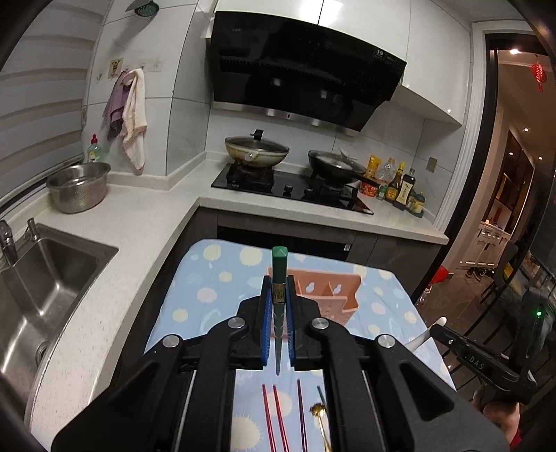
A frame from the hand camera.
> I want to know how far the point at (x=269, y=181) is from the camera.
1027 millimetres
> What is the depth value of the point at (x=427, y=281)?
1142 millimetres
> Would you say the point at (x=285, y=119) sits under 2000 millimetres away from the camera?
Yes
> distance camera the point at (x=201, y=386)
47 millimetres
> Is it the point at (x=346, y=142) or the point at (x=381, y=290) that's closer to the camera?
The point at (x=381, y=290)
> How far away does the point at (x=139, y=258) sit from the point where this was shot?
409 millimetres
